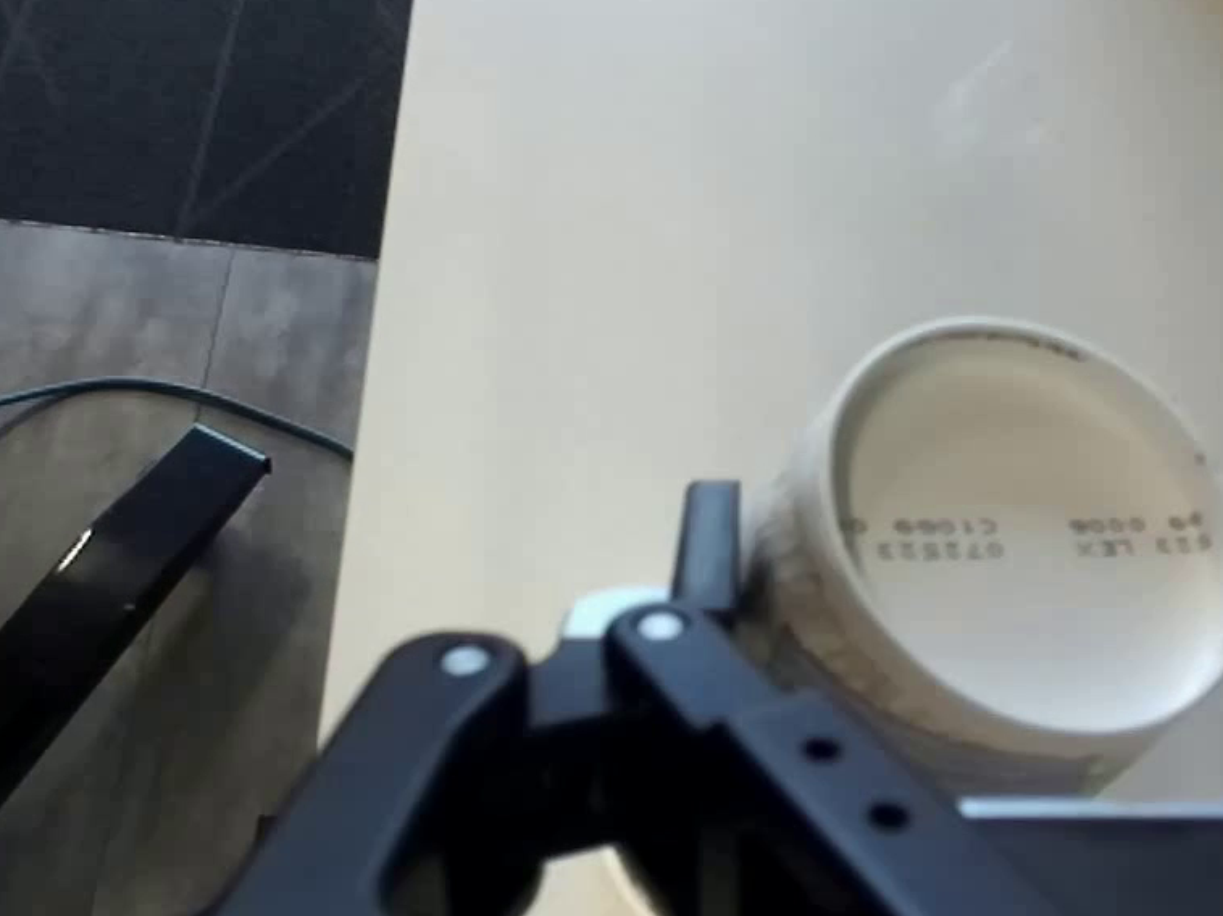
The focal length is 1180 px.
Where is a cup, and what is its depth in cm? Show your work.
Location: (1002, 578)
Endpoints: (808, 429), (1206, 691)
Size in pixels = sqrt((1206 - 808)^2 + (691 - 429)^2) = 476 px
Actual size: about 5.9 cm
Depth = focal length * actual size / size in pixels = 1180 * 5.9 / 476 = 14.6 cm
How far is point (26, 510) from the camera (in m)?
1.073
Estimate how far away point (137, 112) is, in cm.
132.6
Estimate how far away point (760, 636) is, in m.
0.157
